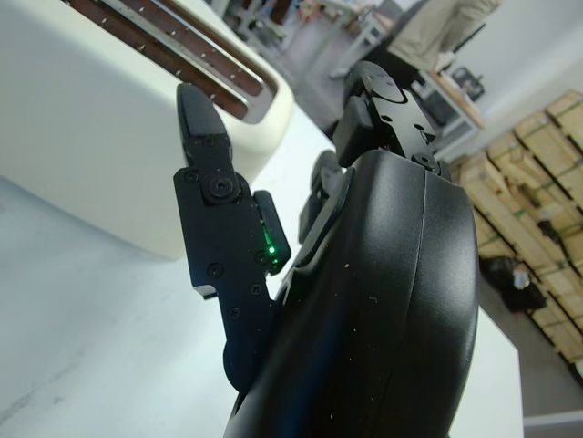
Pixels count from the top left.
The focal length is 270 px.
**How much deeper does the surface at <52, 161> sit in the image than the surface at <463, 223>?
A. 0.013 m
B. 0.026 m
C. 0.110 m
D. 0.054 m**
C. 0.110 m

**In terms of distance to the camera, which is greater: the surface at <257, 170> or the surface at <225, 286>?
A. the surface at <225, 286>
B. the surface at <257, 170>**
B. the surface at <257, 170>

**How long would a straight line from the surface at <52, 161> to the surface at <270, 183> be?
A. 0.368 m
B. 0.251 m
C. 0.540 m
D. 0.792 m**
B. 0.251 m

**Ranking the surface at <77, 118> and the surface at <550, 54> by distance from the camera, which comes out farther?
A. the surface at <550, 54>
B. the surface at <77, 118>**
A. the surface at <550, 54>

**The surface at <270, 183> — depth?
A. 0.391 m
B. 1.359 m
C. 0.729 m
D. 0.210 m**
A. 0.391 m

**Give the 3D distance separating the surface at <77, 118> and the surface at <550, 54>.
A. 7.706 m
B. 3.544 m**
B. 3.544 m

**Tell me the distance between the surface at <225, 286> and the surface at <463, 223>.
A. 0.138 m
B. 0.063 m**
B. 0.063 m

